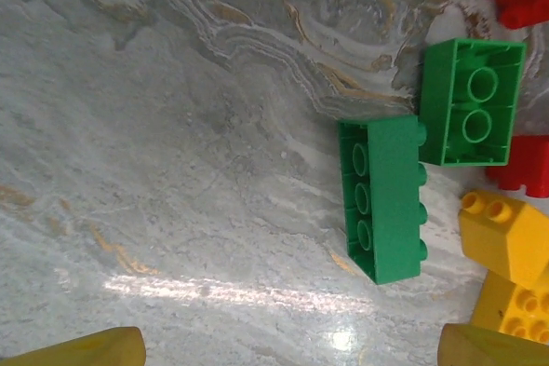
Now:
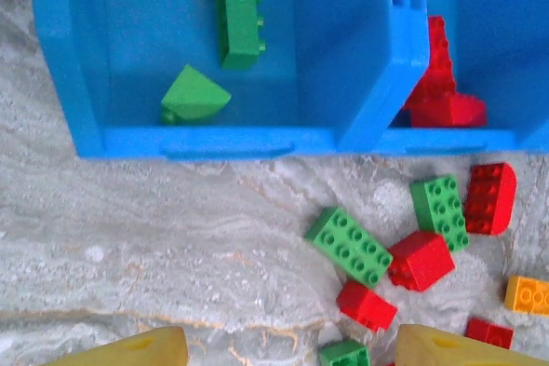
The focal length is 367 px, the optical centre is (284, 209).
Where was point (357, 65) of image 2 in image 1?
out of view
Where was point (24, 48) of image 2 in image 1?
out of view
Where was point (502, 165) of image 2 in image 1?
out of view
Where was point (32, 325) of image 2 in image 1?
out of view
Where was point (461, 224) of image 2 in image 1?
out of view
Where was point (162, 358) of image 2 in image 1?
on the gripper
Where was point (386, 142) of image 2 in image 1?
out of view
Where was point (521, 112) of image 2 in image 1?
out of view
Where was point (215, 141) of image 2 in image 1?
out of view
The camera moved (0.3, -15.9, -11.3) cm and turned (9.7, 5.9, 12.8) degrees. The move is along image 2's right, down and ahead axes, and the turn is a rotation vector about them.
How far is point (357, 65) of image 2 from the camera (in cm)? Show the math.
Match in image 1: out of view, so can't triangulate
Estimated depth: about 19.8 cm
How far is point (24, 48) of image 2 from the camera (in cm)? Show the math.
Match in image 1: out of view, so can't triangulate
Estimated depth: about 21.3 cm
